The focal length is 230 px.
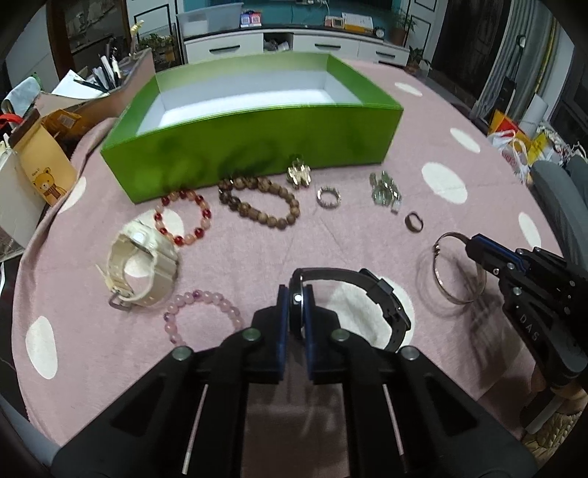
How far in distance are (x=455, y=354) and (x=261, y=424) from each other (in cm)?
15.7

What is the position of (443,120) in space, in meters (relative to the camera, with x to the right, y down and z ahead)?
(0.297, -0.225, 0.337)

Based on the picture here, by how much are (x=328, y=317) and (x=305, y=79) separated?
362 millimetres

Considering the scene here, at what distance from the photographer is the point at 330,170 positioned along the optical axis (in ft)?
0.74

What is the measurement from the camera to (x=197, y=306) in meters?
0.15

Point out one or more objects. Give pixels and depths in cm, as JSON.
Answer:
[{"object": "gold flower brooch", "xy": [300, 172], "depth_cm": 20.2}, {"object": "black watch", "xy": [382, 298], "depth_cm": 12.5}, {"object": "open green box", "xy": [257, 146], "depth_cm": 18.0}]

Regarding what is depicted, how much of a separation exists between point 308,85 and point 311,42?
1671mm

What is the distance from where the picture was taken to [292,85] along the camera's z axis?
1.034 ft

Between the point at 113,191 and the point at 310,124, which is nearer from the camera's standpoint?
the point at 310,124

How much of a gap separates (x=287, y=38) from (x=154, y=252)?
2.04 meters

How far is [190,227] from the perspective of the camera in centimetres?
18.1

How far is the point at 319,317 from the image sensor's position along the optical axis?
0.09 m

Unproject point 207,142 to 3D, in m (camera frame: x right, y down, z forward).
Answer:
(-0.069, -0.073, 0.161)

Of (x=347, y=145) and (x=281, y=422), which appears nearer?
(x=281, y=422)

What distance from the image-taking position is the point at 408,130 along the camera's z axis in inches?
11.41

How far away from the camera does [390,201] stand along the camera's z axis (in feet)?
0.67

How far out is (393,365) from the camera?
2.51 inches
